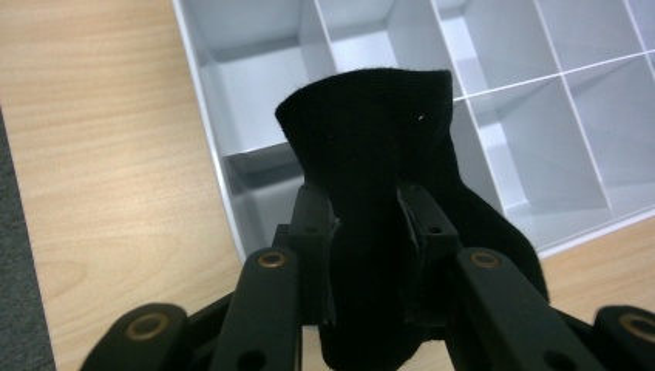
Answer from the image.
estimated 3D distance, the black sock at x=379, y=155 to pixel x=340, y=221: 2.1 cm
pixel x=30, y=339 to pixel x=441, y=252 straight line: 109.7 cm
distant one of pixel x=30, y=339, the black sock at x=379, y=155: Pixel x=30, y=339
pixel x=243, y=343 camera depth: 4.9 cm
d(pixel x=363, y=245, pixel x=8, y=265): 107.7 cm
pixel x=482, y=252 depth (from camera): 7.2 cm
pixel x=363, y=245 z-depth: 9.5 cm
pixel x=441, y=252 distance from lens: 7.4 cm
